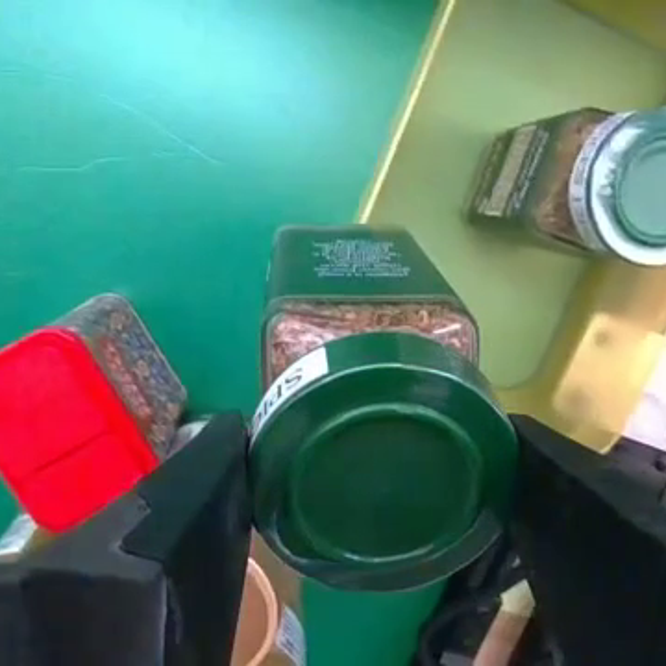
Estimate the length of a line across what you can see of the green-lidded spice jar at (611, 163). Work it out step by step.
True span: about 4.0 cm
Opposite edges: (590, 250), (624, 114)
Span in the image = sqrt((624 - 590)^2 + (250 - 114)^2) = 140 px
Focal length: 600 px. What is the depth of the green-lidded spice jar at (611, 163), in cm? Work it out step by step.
Depth = focal length * true span / span in the image = 600 * 4.0 / 140 = 17.1 cm
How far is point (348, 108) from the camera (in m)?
0.269
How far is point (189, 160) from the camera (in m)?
0.267
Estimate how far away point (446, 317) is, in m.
0.112
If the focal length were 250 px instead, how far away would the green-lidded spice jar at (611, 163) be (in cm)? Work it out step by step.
Depth = focal length * true span / span in the image = 250 * 4.0 / 140 = 7.1 cm
